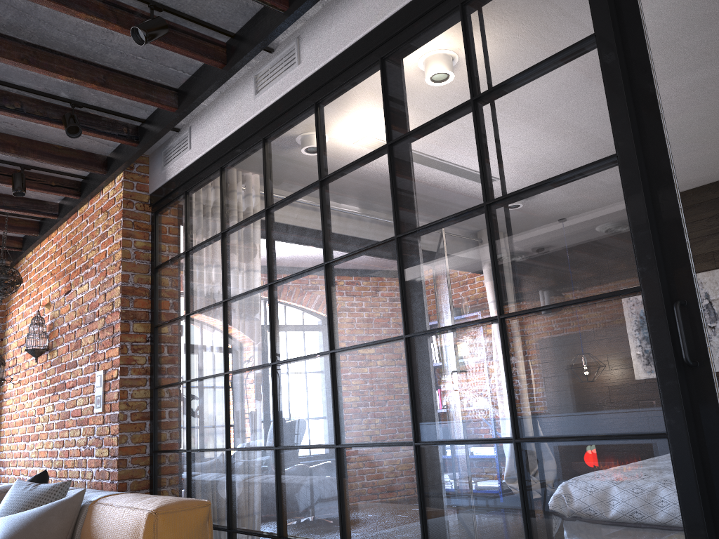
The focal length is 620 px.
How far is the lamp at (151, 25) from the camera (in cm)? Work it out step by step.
Edge pixels: (134, 42), (161, 17)
Actual size ≈ 15.5 cm
Apparent size = √((161 − 134)² + (42 − 17)²) = 37 px
Distance = focal length × actual size / apparent size = 620 × 15.5 / 37 = 259.7 cm
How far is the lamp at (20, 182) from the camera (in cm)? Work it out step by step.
Edge pixels: (21, 167), (21, 197)
Actual size ≈ 19.6 cm
Apparent size = 197 − 167 = 30 px
Distance = focal length × actual size / apparent size = 620 × 19.6 / 30 = 405.1 cm
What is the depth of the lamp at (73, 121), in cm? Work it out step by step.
Edge pixels: (70, 104), (80, 136)
Actual size ≈ 18.3 cm
Apparent size = √((80 − 70)² + (136 − 104)²) = 34 px
Distance = focal length × actual size / apparent size = 620 × 18.3 / 34 = 333.7 cm
